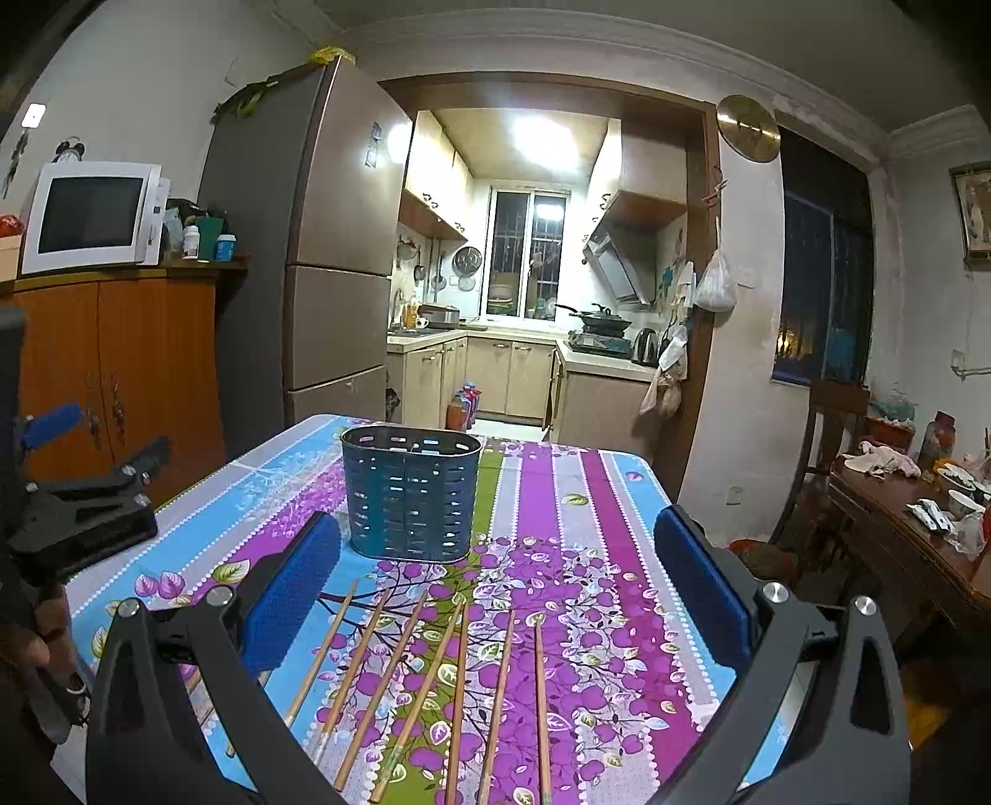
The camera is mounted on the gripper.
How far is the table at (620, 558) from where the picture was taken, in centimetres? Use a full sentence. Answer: From where the picture was taken, the table at (620, 558) is about 44.8 cm away.
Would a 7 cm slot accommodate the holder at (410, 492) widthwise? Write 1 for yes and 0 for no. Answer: 0
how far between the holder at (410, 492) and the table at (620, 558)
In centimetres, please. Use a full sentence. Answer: The actual distance between the holder at (410, 492) and the table at (620, 558) is close to 27.8 cm.
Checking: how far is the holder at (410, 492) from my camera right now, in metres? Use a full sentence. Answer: The distance from the camera to the holder at (410, 492) is 0.385 m.
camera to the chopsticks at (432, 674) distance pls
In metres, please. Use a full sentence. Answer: Along the camera's viewing axis, the chopsticks at (432, 674) is 0.259 m out.
